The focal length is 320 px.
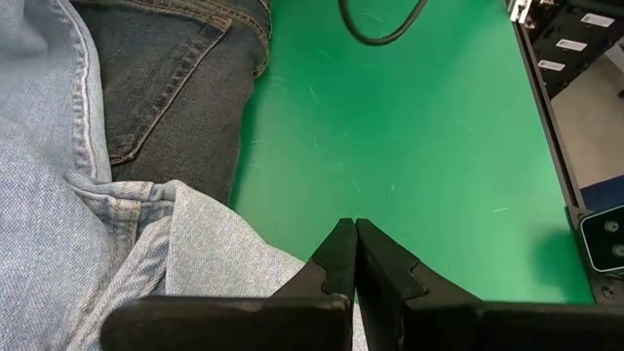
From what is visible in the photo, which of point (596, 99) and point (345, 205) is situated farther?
point (596, 99)

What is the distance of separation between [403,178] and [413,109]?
81 mm

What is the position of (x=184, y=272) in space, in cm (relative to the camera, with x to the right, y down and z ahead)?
(-5.8, 4.2, 14.0)

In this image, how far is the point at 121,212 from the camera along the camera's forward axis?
0.506 ft

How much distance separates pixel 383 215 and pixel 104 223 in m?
0.18

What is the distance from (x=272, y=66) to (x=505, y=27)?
0.31m

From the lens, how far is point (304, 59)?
31.6 centimetres

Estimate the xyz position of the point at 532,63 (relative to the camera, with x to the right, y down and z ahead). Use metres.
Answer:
(0.259, -0.136, 0.371)

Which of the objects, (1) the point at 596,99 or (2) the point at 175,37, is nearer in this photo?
(2) the point at 175,37

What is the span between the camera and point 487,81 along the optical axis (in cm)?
34.2

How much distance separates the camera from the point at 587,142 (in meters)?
1.50

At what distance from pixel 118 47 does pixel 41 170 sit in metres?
0.12

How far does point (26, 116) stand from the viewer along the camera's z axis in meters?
0.19

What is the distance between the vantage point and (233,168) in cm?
22.9

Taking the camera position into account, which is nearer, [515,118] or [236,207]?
[236,207]

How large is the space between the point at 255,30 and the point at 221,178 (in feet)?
0.45

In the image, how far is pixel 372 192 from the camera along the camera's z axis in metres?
0.25

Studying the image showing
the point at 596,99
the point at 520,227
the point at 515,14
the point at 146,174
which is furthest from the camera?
the point at 596,99

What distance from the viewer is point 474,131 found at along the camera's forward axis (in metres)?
0.30

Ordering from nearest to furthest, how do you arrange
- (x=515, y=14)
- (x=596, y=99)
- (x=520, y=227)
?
1. (x=520, y=227)
2. (x=515, y=14)
3. (x=596, y=99)

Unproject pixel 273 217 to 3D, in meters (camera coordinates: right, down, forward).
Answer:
(-0.030, 0.029, 0.230)

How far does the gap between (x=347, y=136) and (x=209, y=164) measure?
0.12m

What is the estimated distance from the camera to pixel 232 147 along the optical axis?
22.8 centimetres
